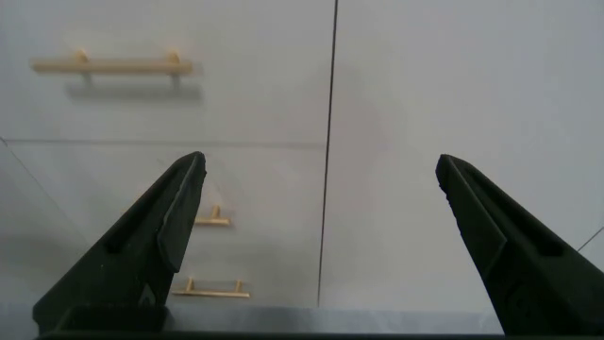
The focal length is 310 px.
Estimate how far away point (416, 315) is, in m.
0.728
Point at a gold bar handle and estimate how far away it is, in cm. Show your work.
Position in the image: (76, 65)
Opposite edges: (31, 62), (191, 63)
Size in pixels = sqrt((191 - 31)^2 + (63 - 62)^2) = 160 px
Real size ≈ 14.6 cm
Distance = focal length * real size / size in pixels = 310 * 14.6 / 160 = 28.3 cm
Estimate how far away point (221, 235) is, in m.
0.484
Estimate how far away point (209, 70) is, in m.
0.295
